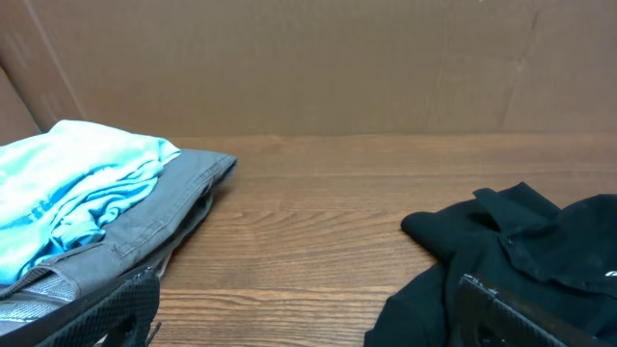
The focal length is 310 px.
Input: What about the grey garment at pixel 147,231, within 10 centimeters of the jaw tips? Yes or no?
Output: No
Input: What about the light blue garment at pixel 80,172, within 69 centimeters of the jaw tips? Yes or no?
Output: Yes
Input: What about the cloth at pixel 536,247, within 60 centimeters of the jaw tips? Yes or no?
Output: Yes
